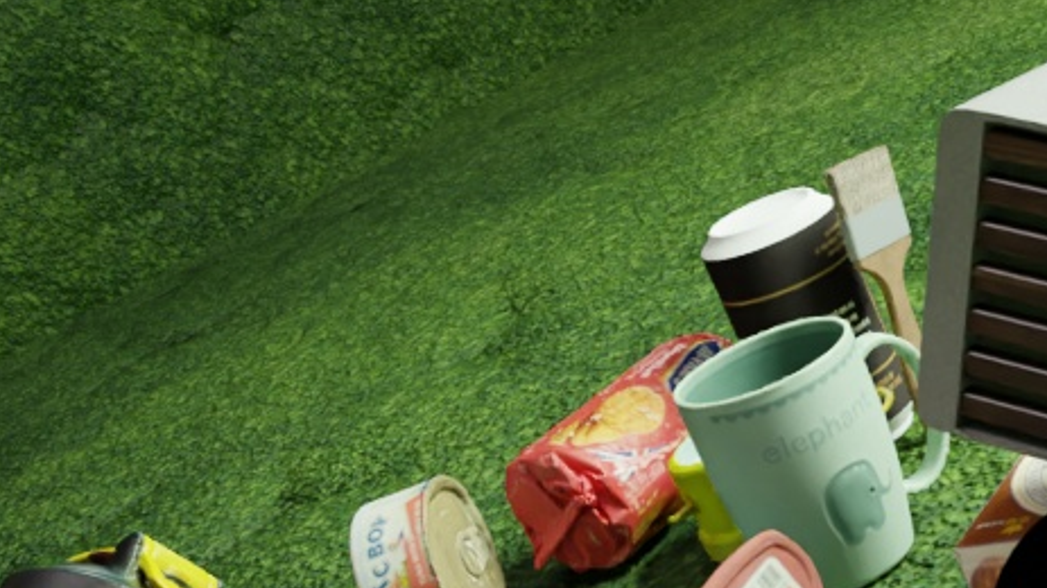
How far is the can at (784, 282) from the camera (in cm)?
104.3
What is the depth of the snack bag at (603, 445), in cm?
106.8
